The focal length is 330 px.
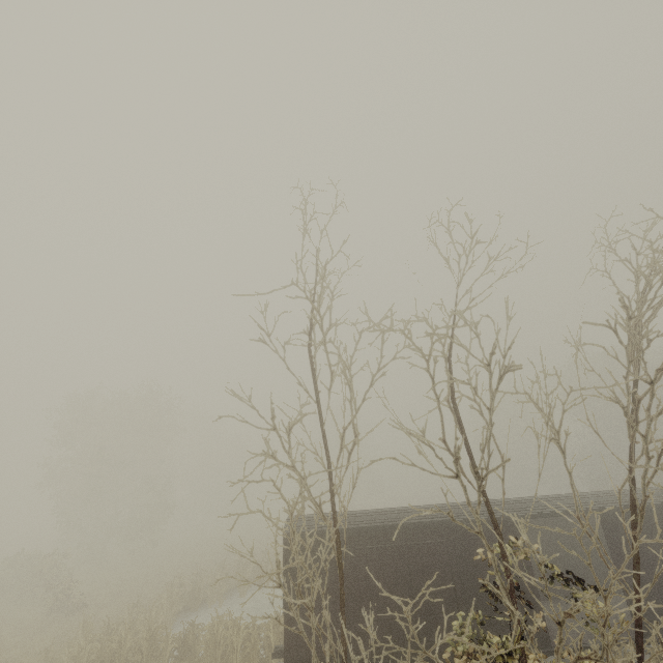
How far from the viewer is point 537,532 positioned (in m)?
14.0

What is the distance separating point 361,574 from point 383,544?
1.11 m

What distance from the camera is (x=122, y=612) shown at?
19.5 m

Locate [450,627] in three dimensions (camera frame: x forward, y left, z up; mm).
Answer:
(9969, -3567, -8894)

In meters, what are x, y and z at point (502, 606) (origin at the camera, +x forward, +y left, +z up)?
(10.20, -5.28, -8.47)

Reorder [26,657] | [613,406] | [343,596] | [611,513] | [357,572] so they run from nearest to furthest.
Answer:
[343,596] < [357,572] < [611,513] < [26,657] < [613,406]

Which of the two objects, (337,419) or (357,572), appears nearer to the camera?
(357,572)

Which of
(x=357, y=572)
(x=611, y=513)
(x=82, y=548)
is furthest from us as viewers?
(x=82, y=548)

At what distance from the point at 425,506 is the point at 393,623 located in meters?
3.98

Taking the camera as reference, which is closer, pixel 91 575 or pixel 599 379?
pixel 91 575

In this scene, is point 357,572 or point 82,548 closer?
point 357,572

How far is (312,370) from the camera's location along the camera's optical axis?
6.13m

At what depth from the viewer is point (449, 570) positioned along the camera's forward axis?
10523 millimetres

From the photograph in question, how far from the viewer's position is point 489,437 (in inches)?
187

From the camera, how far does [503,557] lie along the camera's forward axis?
4465mm

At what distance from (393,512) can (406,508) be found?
32.6 inches

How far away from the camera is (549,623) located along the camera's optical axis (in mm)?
11336
